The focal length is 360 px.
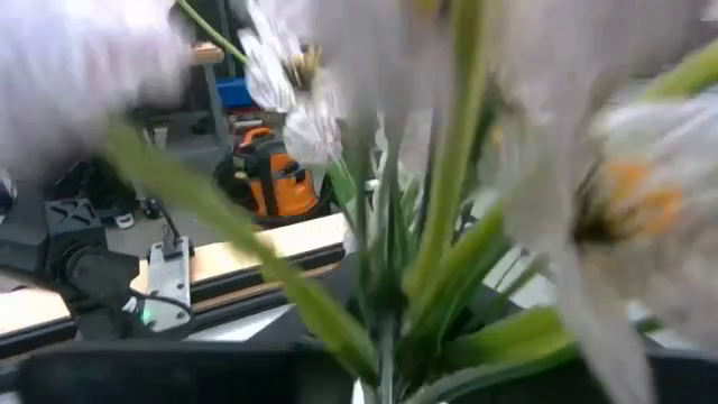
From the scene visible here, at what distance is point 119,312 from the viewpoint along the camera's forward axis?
0.38 m

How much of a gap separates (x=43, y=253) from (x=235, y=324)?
19.3 centimetres

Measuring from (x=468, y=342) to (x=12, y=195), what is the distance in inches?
15.95

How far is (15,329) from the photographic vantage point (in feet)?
1.37

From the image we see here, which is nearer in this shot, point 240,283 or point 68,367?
point 68,367

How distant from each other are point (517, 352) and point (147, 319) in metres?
0.45

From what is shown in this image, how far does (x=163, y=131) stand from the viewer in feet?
8.99

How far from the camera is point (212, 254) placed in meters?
0.53

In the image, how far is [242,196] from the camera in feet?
6.06

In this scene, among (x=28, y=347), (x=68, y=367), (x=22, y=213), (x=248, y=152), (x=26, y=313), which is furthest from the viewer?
(x=248, y=152)

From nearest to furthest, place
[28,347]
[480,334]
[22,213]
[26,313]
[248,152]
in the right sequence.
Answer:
[480,334] → [22,213] → [28,347] → [26,313] → [248,152]

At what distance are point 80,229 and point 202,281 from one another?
160mm

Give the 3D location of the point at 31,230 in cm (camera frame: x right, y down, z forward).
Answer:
(-27.8, 2.3, 30.5)

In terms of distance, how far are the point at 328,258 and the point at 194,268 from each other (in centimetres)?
18.4

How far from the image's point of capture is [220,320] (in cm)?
41.5

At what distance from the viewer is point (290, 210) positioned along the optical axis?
189.9 cm

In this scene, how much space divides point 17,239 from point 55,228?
0.083ft

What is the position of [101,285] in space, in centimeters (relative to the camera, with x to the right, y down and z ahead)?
(-24.9, 7.8, 34.6)

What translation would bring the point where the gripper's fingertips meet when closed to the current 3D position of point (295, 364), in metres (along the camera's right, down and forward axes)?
(-0.017, -0.003, -0.074)

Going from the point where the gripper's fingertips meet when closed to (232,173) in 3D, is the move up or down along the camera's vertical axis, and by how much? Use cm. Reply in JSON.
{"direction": "up", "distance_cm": 17.2}

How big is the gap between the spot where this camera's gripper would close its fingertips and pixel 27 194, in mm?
362

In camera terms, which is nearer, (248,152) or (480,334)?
(480,334)

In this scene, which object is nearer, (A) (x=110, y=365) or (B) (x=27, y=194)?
(A) (x=110, y=365)

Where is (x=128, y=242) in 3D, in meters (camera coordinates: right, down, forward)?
(-1.314, 0.221, 2.040)

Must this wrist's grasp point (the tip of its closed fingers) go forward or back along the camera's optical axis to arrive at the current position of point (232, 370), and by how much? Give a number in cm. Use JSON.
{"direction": "back", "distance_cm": 7.4}

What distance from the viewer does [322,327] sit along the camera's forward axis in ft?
0.21

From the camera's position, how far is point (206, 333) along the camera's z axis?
15.88 inches
